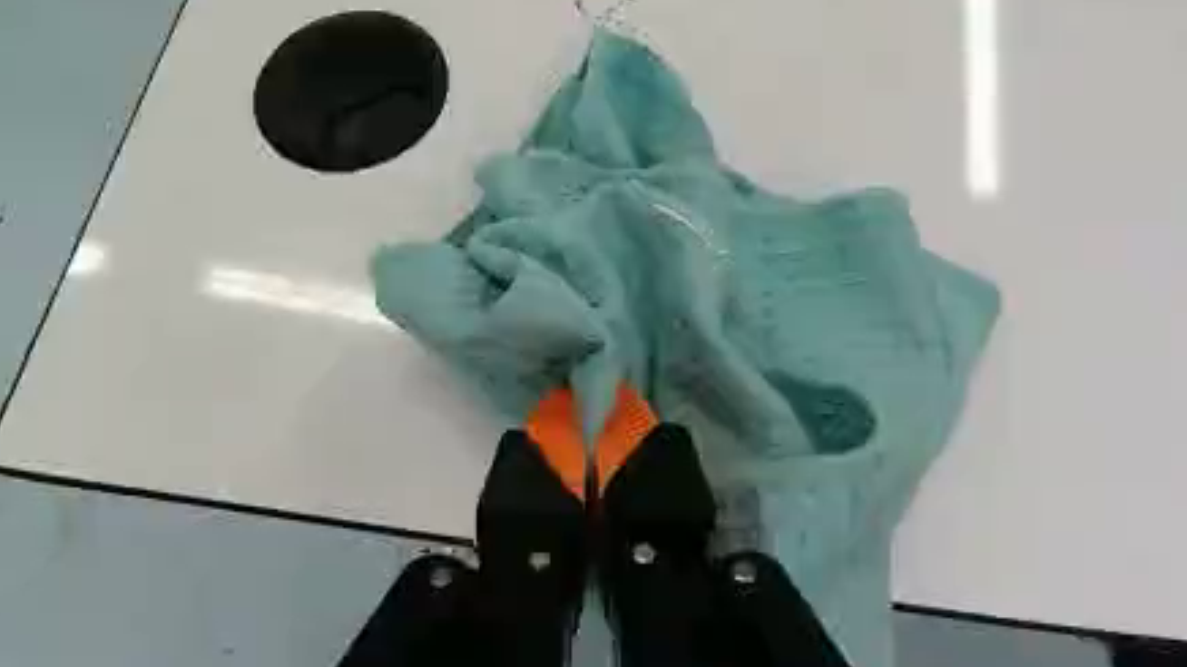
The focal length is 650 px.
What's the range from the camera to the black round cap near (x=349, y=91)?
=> ~29.9 centimetres
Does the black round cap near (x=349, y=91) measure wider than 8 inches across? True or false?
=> false
